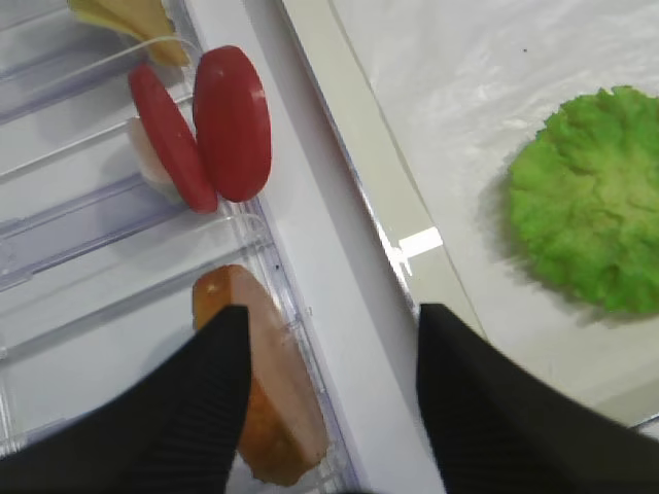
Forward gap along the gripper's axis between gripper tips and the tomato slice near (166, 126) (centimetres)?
14.0 cm ahead.
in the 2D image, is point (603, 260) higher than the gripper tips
Yes.
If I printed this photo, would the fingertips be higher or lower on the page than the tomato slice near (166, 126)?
In the photo, the fingertips appear lower than the tomato slice near (166, 126).
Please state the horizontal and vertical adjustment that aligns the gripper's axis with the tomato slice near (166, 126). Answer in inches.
It's 3.1 in left and 1.0 in up.
